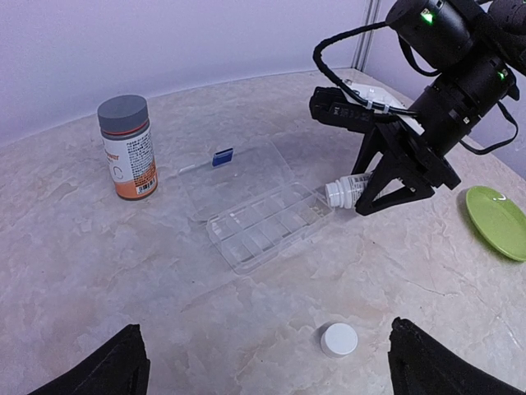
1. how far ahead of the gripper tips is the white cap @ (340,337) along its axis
Something like 7.7 centimeters.
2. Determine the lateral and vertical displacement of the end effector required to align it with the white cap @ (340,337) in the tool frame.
The alignment correction needed for the white cap @ (340,337) in the gripper's frame is 6.1 centimeters right and 10.7 centimeters down.
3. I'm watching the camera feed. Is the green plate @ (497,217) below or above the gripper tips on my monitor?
The green plate @ (497,217) appears above the gripper tips in the photo.
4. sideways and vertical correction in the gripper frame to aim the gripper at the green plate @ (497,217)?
The gripper should go 36.5 centimeters right and 9.5 centimeters down.
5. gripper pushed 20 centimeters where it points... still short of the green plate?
Yes.
